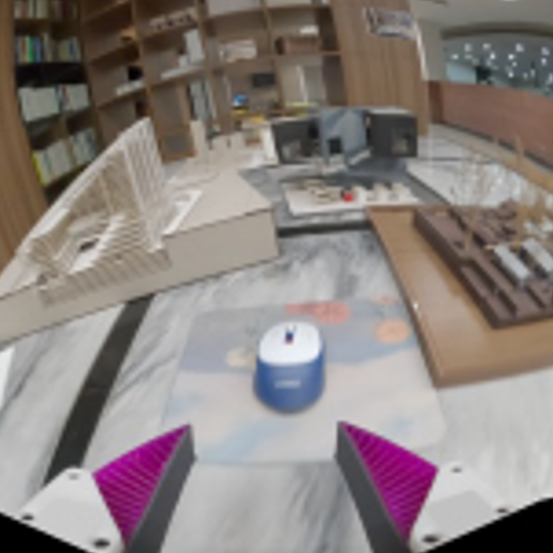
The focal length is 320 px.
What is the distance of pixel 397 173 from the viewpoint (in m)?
0.665

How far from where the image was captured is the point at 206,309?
1.381 ft

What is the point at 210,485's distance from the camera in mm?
213

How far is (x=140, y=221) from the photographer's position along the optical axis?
0.420m

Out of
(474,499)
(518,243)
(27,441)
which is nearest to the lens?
(474,499)

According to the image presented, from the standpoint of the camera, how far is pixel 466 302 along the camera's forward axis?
13.91 inches

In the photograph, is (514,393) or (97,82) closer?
(514,393)

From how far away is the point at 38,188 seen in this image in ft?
5.228

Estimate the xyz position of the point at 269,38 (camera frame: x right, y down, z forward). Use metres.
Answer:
(-0.024, -2.144, 2.264)

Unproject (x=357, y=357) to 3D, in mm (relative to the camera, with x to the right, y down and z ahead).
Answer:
(84, 81, 315)

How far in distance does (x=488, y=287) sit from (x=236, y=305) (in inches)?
13.22

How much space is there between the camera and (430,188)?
762mm

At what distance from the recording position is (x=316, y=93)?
254.33 inches

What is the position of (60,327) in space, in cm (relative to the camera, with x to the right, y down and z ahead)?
(-35.0, 7.7, 43.0)

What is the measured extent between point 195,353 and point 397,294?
26.1 cm

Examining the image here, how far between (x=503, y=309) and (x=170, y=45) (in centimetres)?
346.8

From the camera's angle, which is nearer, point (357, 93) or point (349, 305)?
point (349, 305)

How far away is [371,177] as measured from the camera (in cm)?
66.6

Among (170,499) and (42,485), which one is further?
(42,485)

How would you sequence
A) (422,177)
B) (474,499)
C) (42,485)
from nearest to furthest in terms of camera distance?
1. (474,499)
2. (42,485)
3. (422,177)

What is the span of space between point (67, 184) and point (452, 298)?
2.702 meters

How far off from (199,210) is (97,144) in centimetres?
255.8

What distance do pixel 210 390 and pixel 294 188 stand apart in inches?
23.46
